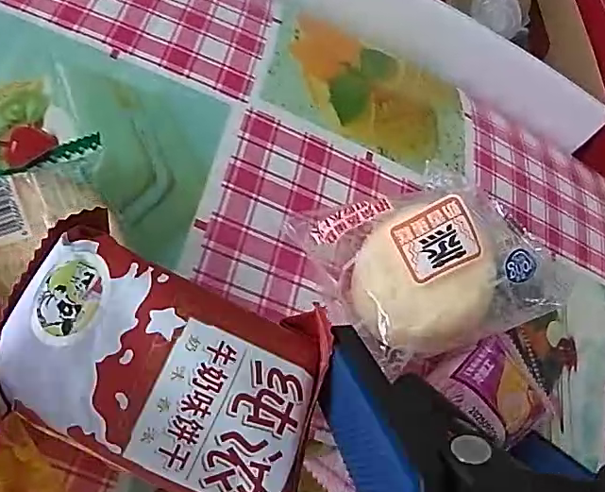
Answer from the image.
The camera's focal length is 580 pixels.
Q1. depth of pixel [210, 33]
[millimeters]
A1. 258 mm

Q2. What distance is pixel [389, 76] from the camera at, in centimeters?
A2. 30.1 cm

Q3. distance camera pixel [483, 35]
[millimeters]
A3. 320 mm

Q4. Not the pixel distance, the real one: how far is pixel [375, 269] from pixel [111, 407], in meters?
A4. 0.127 m

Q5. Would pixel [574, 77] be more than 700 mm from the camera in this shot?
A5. No

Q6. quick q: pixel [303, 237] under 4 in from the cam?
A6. No

